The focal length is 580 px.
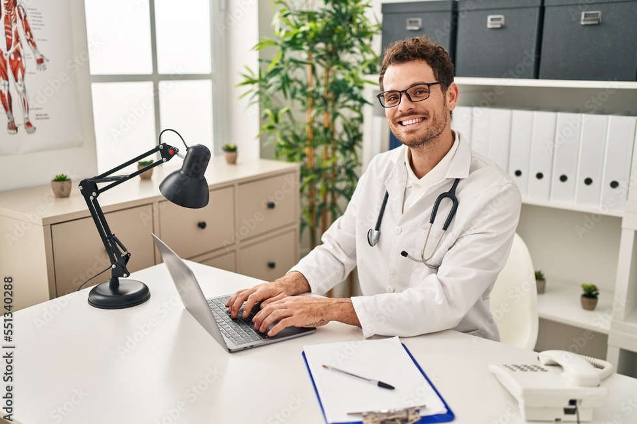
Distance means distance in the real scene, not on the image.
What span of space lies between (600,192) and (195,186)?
168 cm

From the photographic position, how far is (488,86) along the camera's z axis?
2802mm

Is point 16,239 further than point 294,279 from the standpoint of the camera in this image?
Yes

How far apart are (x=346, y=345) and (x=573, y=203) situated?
1.48 m

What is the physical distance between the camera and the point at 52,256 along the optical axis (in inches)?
76.9

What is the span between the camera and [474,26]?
2.49 meters

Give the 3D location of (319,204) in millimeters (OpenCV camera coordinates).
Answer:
(6, -43, 3256)

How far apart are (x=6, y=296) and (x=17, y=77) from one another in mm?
837

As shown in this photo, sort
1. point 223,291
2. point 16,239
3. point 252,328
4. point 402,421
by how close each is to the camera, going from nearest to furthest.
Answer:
point 402,421 < point 252,328 < point 223,291 < point 16,239

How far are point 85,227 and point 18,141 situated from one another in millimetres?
550

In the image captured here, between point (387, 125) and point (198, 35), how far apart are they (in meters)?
1.20

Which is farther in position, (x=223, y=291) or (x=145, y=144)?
(x=145, y=144)

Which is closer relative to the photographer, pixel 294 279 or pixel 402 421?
pixel 402 421

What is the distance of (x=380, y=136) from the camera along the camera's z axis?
292 centimetres

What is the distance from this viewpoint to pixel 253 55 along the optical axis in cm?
328

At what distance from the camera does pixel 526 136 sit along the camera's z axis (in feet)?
8.04

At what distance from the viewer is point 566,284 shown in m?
2.79

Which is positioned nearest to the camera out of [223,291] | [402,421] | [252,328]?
[402,421]

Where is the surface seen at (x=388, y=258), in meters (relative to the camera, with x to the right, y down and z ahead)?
(0.22, 0.14, 1.76)

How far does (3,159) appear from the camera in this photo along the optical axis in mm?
2272

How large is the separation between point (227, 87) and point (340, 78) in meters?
0.70

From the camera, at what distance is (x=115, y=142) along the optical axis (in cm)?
284

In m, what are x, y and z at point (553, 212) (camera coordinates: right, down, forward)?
(1.14, 0.00, 2.78)
